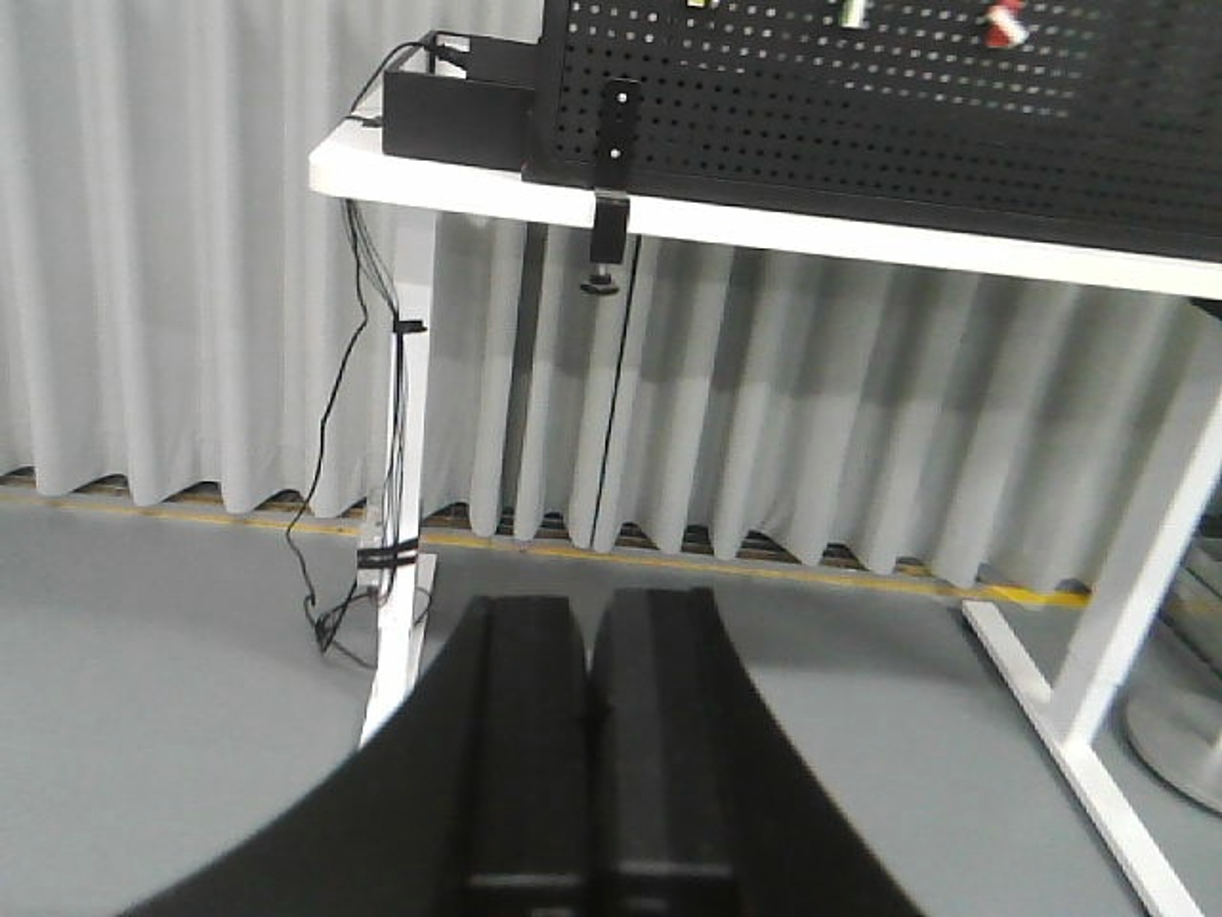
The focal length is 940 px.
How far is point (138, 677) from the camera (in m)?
1.368
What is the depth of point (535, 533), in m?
1.772
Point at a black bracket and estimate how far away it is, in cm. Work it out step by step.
Pixel: (621, 94)
Edge pixels: (601, 295), (623, 79)
Size in pixels = √((623 - 601)² + (295 - 79)²) = 217 px
Real size ≈ 18.3 cm
Depth = focal length × real size / size in pixels = 940 × 18.3 / 217 = 79.3 cm
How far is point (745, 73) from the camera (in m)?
0.792
